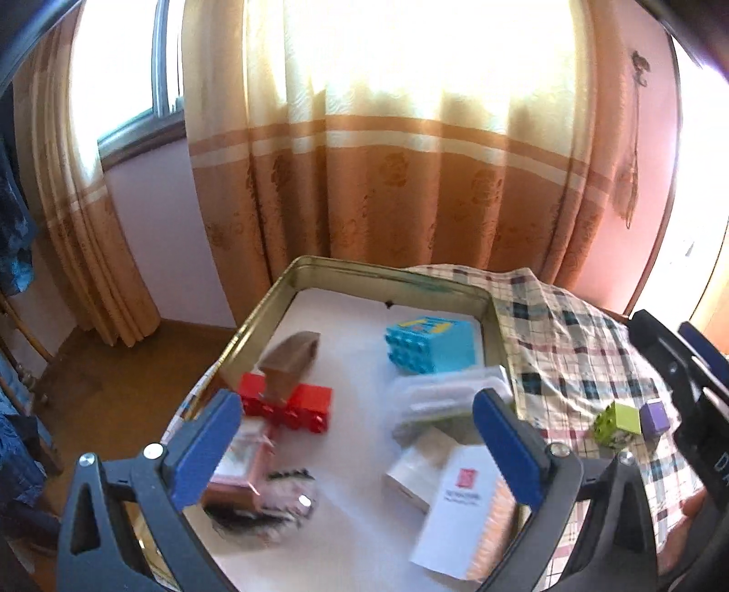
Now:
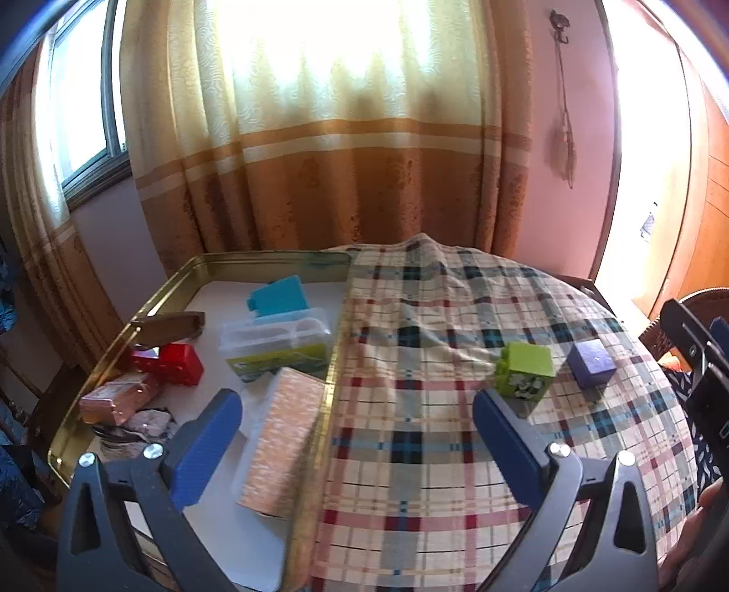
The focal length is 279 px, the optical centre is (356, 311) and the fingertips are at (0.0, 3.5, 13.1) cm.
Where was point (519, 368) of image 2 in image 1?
[621, 426]
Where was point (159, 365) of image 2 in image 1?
[284, 412]
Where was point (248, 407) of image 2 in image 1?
[420, 471]
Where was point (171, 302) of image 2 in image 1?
[271, 313]
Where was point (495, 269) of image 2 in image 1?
[586, 317]
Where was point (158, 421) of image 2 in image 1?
[308, 494]
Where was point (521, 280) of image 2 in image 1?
[606, 332]
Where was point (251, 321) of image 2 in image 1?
[433, 378]
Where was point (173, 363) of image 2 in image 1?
[309, 411]
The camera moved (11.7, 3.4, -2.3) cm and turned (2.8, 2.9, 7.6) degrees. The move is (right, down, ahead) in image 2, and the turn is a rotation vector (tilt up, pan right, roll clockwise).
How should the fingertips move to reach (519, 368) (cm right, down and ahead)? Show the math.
Same point in image 1: (621, 426)
Lens distortion: too large to triangulate
Depth by eye ≈ 17.1 cm
Right of the camera ≈ 11.6 cm
Down from the camera ≈ 4.1 cm
From the fingertips = (right, down, depth) - fingertips = (11.6, 4.1, 17.1) - (0.0, 3.5, 13.1) = (11.6, 0.6, 4.0) cm
Is that point where the fingertips would close? no
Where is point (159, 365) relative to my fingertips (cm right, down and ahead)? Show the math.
Same point in image 1: (284, 412)
Lens distortion: too large to triangulate
Depth by eye ≈ 18.5 cm
Right of the camera ≈ -16.3 cm
Down from the camera ≈ 4.4 cm
From the fingertips = (right, down, depth) - fingertips = (-16.3, 4.4, 18.5) - (0.0, 3.5, 13.1) = (-16.3, 0.9, 5.4) cm
Is that point where the fingertips would close? no
